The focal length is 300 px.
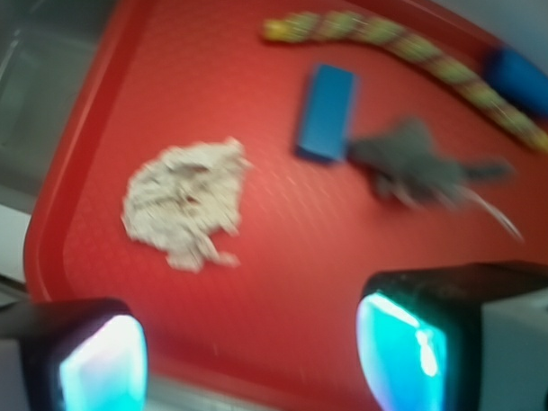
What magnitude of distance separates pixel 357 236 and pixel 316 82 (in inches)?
4.30

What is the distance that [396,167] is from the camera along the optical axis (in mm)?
195

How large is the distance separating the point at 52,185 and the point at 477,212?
291 millimetres

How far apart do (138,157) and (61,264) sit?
3.28 inches

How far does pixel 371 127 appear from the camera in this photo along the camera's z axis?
0.21 m

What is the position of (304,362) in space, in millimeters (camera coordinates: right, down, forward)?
(20, 103, 191)

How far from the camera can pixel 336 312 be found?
0.646 feet

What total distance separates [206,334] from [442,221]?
181 mm

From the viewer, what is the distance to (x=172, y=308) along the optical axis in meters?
0.18

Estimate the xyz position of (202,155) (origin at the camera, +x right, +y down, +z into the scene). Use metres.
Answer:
(-0.044, -0.032, 0.185)

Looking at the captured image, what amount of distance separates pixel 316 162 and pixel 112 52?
15.2cm

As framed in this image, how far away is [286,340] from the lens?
190 mm

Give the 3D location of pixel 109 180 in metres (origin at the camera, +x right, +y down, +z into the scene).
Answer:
(-0.107, -0.017, 0.185)

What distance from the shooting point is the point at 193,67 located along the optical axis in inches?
7.92

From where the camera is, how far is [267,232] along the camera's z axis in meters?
0.20

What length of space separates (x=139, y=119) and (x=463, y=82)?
23.9cm

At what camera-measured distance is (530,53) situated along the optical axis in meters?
0.23

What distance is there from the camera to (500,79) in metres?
0.23
